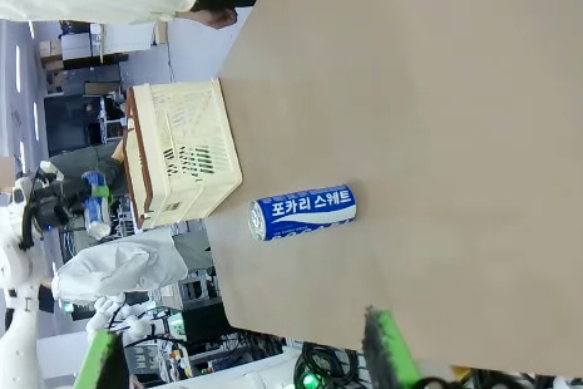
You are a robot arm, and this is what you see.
Query: Give me a length estimate for the blue can seen at x=299, y=212. Answer in m. Answer in a sentence.
Result: The longest visible dimension of the blue can seen at x=299, y=212 is 0.138 m.
Query: What's the blue can seen at x=299, y=212's width (m)? Answer in a sentence.
Result: The breadth of the blue can seen at x=299, y=212 is about 0.050 m.
Query: how far away is the basket from the camera in this shot
Answer in m. Tell me briefly.
Result: The basket is at a depth of 0.918 m.
Query: How far is the blue can seen at x=299, y=212 to the basket seen at x=182, y=165 (m)? Answer in a sentence.
Result: The actual distance between the blue can seen at x=299, y=212 and the basket seen at x=182, y=165 is close to 0.433 m.
Query: Depth to the blue can seen at x=299, y=212, please. Answer in m. Answer in a sentence.
Result: Looking through the camera, the blue can seen at x=299, y=212 is about 0.546 m away.
